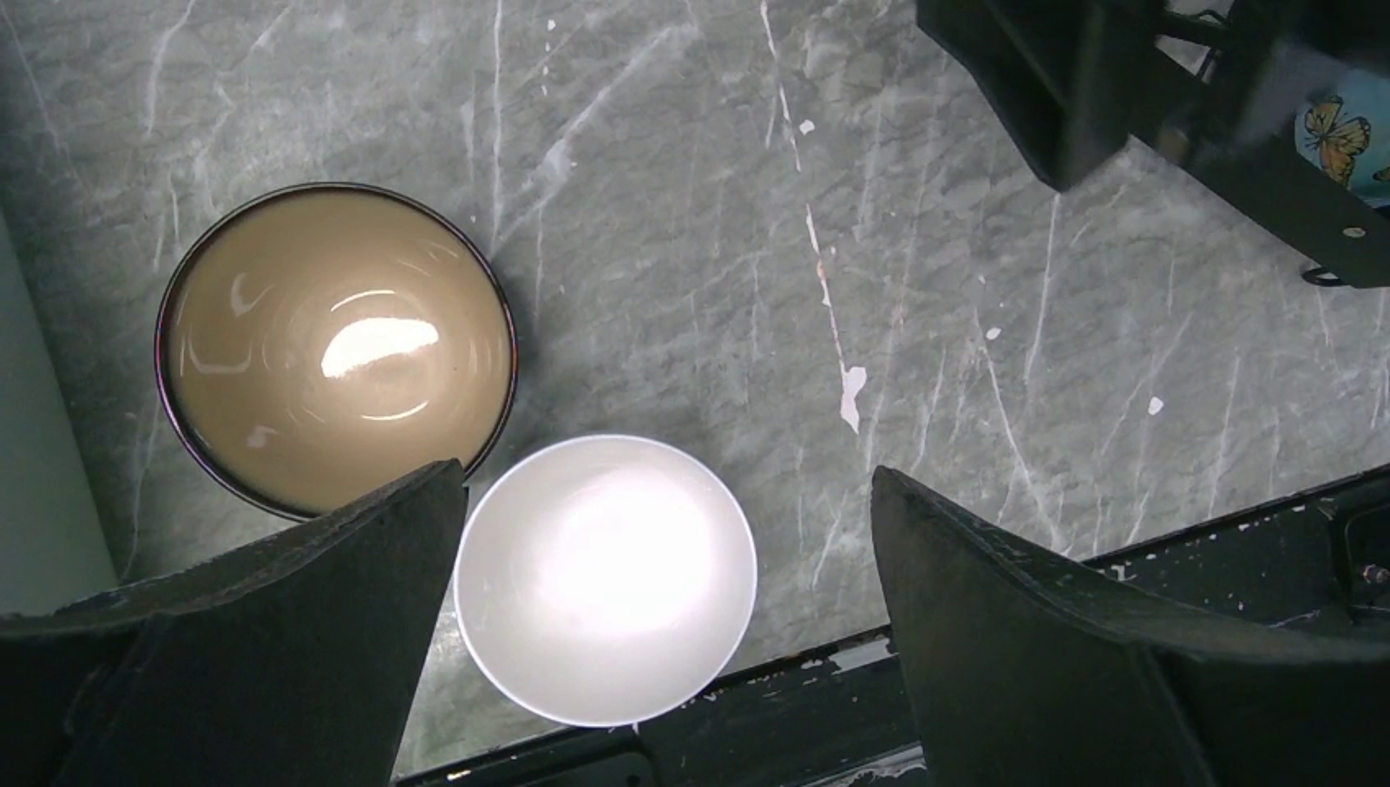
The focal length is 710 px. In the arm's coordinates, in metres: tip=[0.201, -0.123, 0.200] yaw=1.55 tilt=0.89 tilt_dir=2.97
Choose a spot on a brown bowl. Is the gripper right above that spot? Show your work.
Brown bowl: pixel (336, 348)
Where the gripper would land: (614, 436)
Error right in the picture ≈ -0.115 m
Error up in the picture ≈ 0.035 m
Picture right, in the arm's axes = (cos(yaw), sin(yaw)) = (cos(1.55), sin(1.55)) = (0.021, 1.000)
Picture up, in the arm's axes = (-sin(yaw), cos(yaw)) = (-1.000, 0.021)
Move = error right × picture right + error up × picture up = -0.115 × (0.021, 1.000) + 0.035 × (-1.000, 0.021) = (-0.037, -0.114) m
New position = tip + move = (0.201, -0.123) + (-0.037, -0.114) = (0.164, -0.237) m
Length of the move = √((-0.037)² + (-0.114)²) = 0.120 m
Lined up (within 0.02 m)? 0.120 ≥ 0.02, so no
